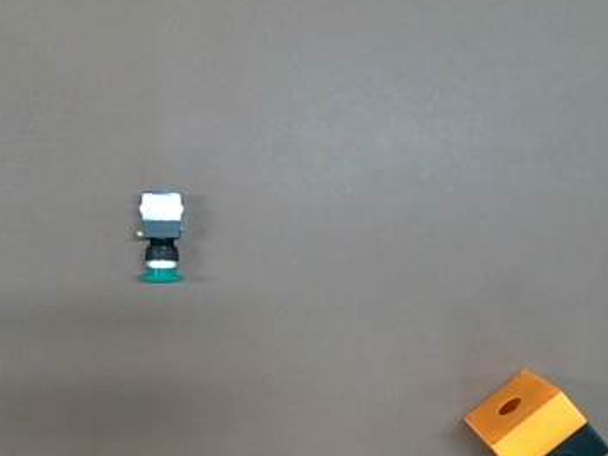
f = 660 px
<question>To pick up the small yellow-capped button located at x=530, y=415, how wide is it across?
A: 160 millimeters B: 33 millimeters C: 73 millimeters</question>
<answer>C</answer>
